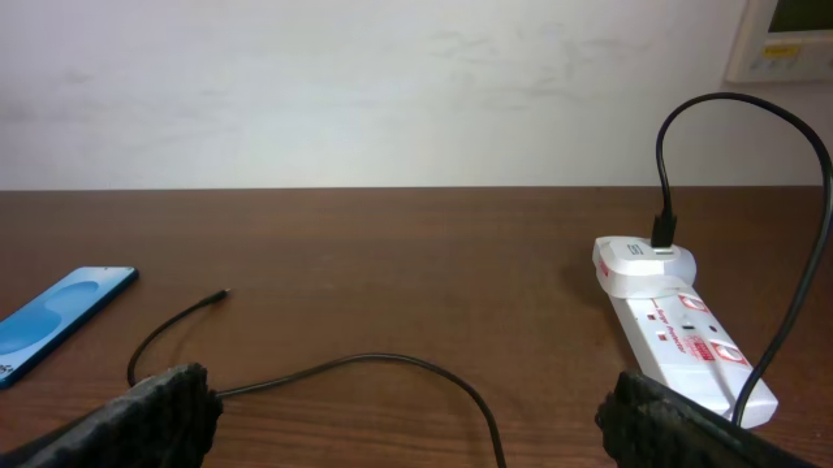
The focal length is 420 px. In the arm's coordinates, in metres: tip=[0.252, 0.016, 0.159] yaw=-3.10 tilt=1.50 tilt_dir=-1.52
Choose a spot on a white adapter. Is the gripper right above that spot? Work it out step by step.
White adapter: at (690, 356)
Where the gripper would land: below the image
Error right in the image ≈ 0.180 m
Error up in the image ≈ 0.146 m
Image right, in the arm's axes = (cos(yaw), sin(yaw)) = (cos(-3.10), sin(-3.10)) = (-0.999, -0.042)
Image up, in the arm's axes = (-sin(yaw), cos(yaw)) = (0.042, -0.999)
Move = error right × image right + error up × image up = 0.180 × (-0.999, -0.042) + 0.146 × (0.042, -0.999) = (-0.174, -0.153) m
Goal = tip + move = (0.252, 0.016) + (-0.174, -0.153) = (0.078, -0.137) m
Distance to move = √((-0.174)² + (-0.153)²) = 0.232 m
Lined up (within 0.02 m)? 0.232 ≥ 0.02, so no
